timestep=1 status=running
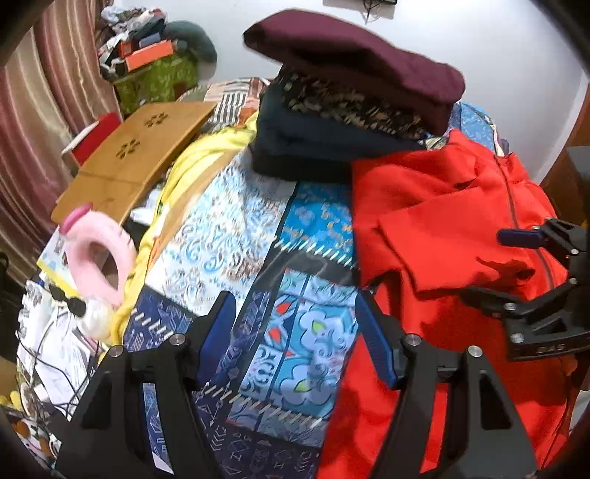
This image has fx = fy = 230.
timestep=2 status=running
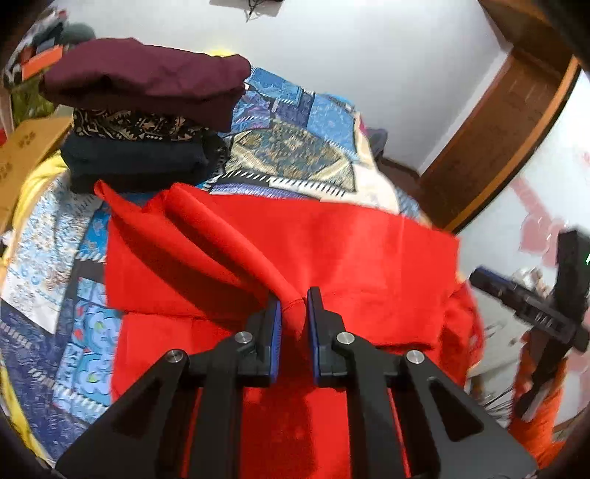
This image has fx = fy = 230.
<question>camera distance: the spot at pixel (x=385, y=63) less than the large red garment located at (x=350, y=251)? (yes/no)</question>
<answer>No</answer>
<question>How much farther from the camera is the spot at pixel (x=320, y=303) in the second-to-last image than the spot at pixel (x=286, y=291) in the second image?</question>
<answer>121 mm</answer>
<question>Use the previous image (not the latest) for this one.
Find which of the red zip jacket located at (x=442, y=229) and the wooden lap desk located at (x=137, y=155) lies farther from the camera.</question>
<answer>The wooden lap desk</answer>
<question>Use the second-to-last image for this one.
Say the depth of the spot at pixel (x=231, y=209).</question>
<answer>264 mm</answer>
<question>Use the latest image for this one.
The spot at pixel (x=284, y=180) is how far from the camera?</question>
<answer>344 mm</answer>
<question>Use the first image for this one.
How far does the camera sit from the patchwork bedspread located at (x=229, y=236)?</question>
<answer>256 mm</answer>
